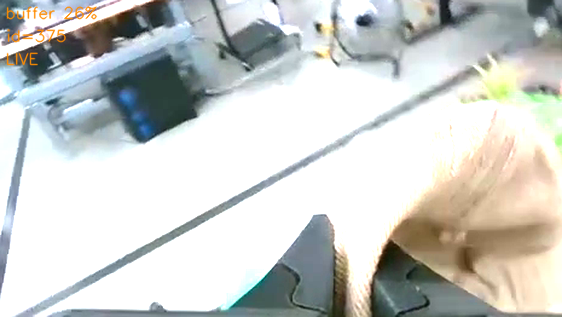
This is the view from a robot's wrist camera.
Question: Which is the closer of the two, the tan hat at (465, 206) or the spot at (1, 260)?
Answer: the tan hat at (465, 206)

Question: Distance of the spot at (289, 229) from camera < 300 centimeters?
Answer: yes

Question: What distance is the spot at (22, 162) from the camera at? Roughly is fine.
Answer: 305 centimeters

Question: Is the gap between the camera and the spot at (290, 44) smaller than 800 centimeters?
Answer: yes

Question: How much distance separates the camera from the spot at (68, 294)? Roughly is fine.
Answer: 180 centimeters

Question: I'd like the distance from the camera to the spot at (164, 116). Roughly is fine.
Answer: 276 centimeters

